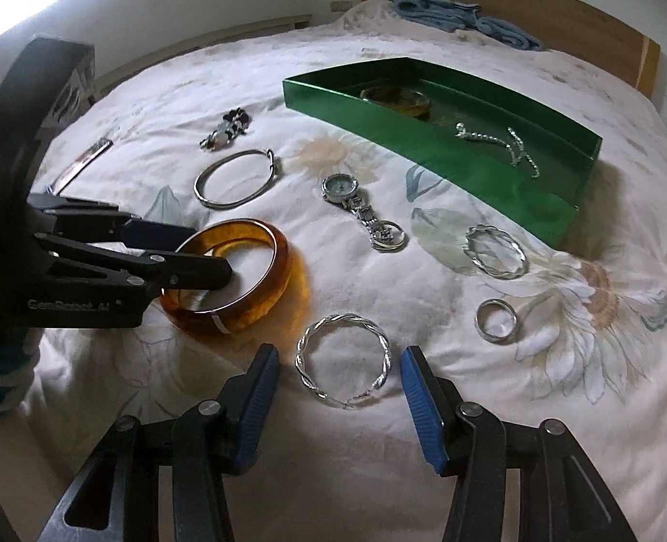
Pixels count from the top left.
Tell me how far it is between the green tray at <434, 157> and the silver watch at <360, 206>.
68 mm
Which one's nearer, pixel <465, 157> or pixel <458, 398>?
pixel <458, 398>
Tell me: the green tray at <434, 157> or pixel <192, 437>, which is nearer the camera?
pixel <192, 437>
Which has the larger depth value, pixel <197, 266> or the silver watch at <360, 206>?
the silver watch at <360, 206>
Could you work out the distance between pixel <270, 425> and pixel <510, 472>?
93 mm
Find the depth of pixel <510, 472>.
76 mm
what is distance of pixel <383, 292> to the camera
133 mm
how far apart pixel <192, 437> and pixel <465, 157>
197 mm
